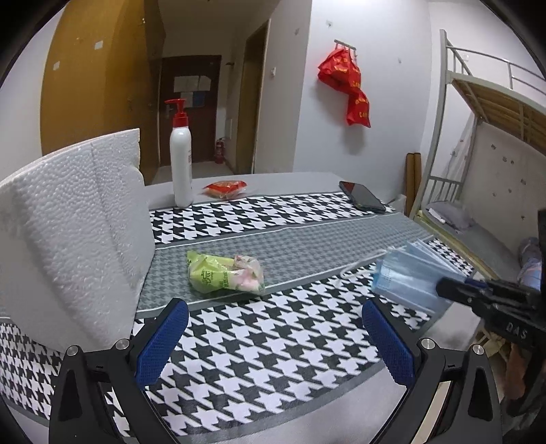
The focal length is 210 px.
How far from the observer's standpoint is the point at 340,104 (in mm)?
1247

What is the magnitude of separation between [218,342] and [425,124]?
8.708 feet

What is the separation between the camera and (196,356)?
0.147 metres

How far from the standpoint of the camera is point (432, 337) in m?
0.166

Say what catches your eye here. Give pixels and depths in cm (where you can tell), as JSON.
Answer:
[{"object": "white foam block", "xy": [68, 239]}, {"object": "red packet", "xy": [225, 188], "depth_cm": 40.1}, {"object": "white pump bottle", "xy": [181, 163], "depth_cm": 31.9}, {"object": "bunk bed", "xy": [506, 106]}, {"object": "houndstooth cloth", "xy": [273, 355], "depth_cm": 15.7}]

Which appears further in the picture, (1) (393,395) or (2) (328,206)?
(2) (328,206)

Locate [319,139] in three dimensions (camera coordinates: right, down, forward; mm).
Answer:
(316, -695, 1356)

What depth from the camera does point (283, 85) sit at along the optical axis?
4.299 feet

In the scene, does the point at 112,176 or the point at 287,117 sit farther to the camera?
the point at 287,117

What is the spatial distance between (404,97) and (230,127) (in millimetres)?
2484

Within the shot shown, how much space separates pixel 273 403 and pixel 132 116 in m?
2.234

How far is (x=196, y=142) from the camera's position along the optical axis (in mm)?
3318

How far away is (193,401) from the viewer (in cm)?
11.2

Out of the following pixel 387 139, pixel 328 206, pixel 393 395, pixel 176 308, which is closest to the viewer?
pixel 176 308

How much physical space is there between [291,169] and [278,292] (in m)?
1.339

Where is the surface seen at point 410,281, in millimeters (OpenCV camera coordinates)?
(125, 40, 162)

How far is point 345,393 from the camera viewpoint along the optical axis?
12.7 centimetres

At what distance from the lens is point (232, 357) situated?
5.97 inches
